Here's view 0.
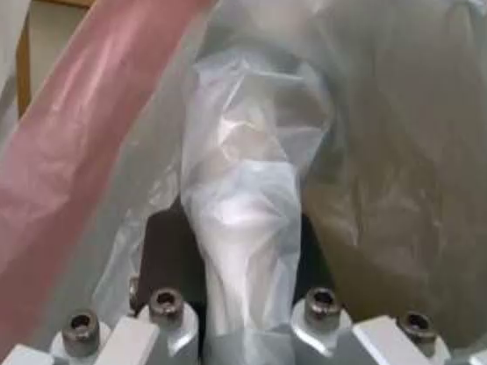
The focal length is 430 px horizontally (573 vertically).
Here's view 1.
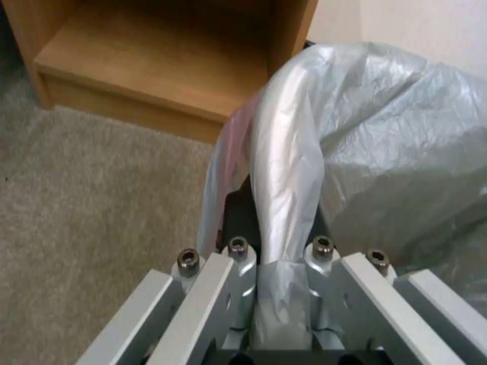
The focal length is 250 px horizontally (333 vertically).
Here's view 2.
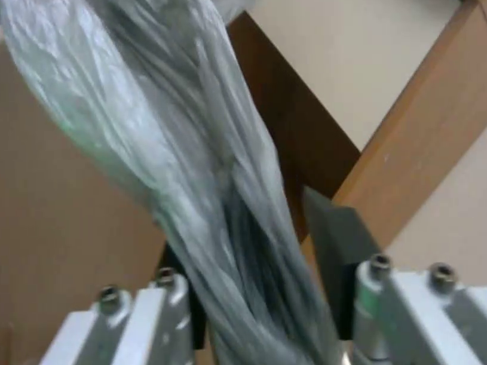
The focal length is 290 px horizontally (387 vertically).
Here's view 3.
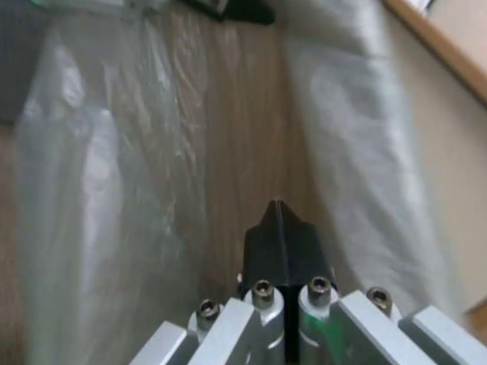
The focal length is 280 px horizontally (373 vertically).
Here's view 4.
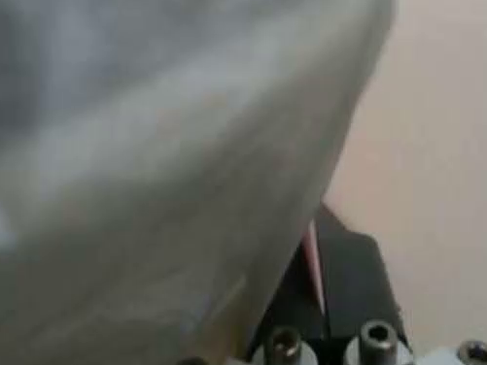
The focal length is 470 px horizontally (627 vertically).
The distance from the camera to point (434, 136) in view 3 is 29.3 centimetres.
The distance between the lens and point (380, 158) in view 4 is 63.4 centimetres.
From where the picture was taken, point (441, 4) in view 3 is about 62.1 centimetres away.
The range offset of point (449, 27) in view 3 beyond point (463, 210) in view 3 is 34.3 centimetres.
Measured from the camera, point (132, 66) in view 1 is 43.6 centimetres away.
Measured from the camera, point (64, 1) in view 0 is 33.1 centimetres away.
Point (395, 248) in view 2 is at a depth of 64.2 centimetres.
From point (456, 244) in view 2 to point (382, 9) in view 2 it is 40.3 centimetres.
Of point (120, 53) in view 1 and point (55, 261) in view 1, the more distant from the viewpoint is point (120, 53) in view 1.
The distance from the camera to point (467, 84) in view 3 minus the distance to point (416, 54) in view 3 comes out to -5.1 centimetres.
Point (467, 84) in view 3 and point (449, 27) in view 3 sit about 45.3 centimetres from each other.
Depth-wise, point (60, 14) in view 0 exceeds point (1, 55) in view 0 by 10.7 centimetres.
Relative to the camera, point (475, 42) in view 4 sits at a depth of 58.3 centimetres.
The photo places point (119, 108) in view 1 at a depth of 44.6 centimetres.
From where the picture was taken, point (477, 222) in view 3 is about 25.4 centimetres away.
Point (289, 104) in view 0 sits 13.2 centimetres from the camera.
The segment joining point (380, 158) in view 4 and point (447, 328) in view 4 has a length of 18.6 centimetres.
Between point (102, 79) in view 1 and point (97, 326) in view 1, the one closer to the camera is point (97, 326) in view 1.
